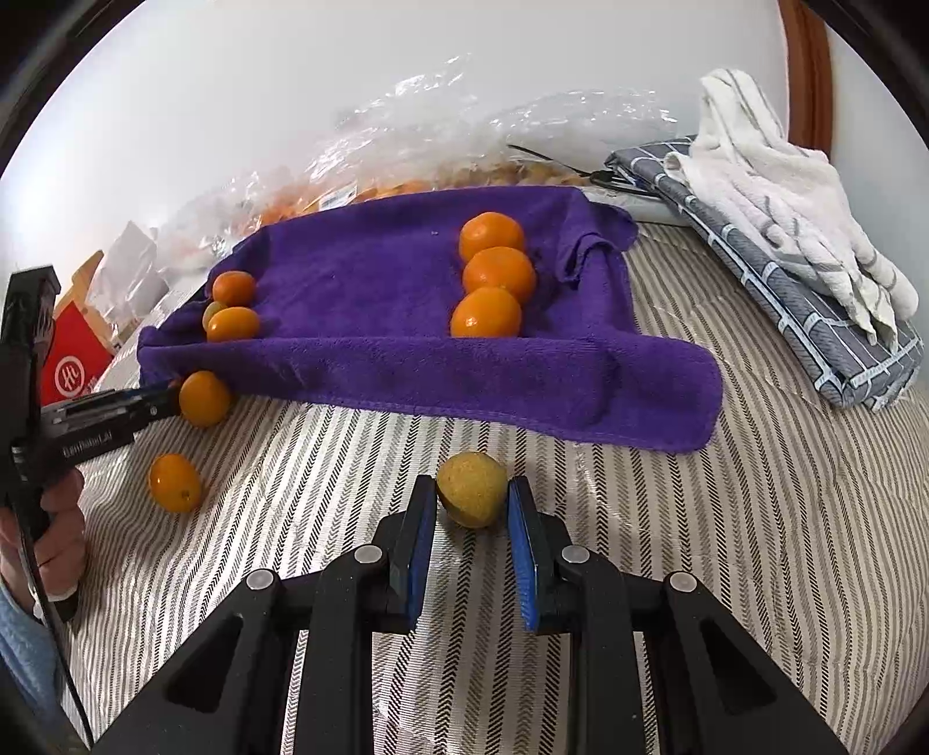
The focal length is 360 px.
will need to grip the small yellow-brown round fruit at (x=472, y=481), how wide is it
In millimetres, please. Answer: 22mm
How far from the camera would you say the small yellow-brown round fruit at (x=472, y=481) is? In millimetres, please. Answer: 111mm
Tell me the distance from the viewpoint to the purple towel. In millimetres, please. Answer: 241mm
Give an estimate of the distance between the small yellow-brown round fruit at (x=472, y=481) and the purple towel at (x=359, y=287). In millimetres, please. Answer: 186mm
